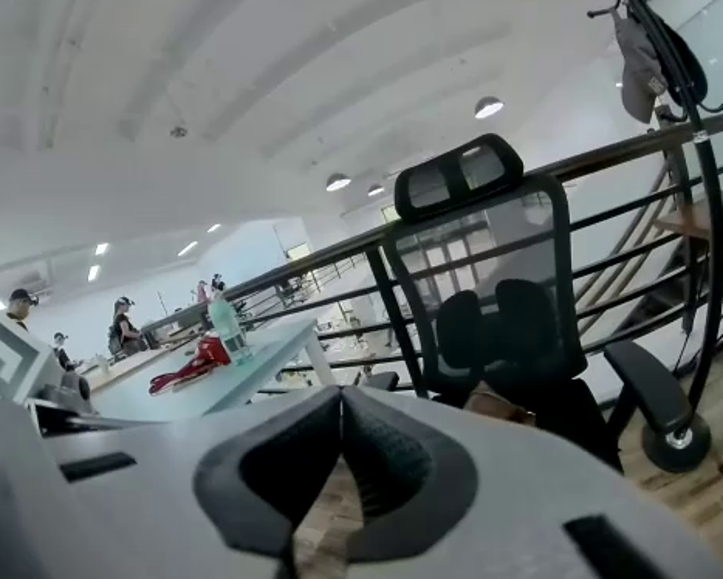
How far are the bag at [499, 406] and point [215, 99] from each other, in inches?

Approx. 159.7in

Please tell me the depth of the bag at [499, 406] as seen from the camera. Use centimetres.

Approx. 47.1cm

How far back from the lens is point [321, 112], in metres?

Approx. 3.416m

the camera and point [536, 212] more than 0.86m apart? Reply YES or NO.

NO

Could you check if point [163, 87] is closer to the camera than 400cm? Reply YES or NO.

YES

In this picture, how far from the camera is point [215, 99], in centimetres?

Approx. 223.8cm

